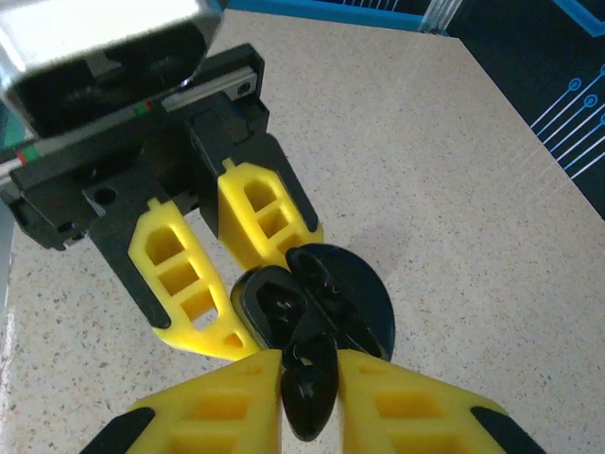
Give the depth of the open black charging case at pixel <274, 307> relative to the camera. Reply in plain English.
Estimated at 11.6 cm.
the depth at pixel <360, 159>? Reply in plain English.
45.7 cm from the camera.
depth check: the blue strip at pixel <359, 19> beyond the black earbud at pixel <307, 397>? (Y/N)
Y
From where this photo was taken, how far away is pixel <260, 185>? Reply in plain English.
Looks like 12.9 cm.
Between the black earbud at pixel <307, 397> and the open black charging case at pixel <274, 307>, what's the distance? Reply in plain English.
About 4.0 cm apart.
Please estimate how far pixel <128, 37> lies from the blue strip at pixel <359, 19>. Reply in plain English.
Straight line: 74.9 cm.
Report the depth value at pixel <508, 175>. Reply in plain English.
52.2 cm.
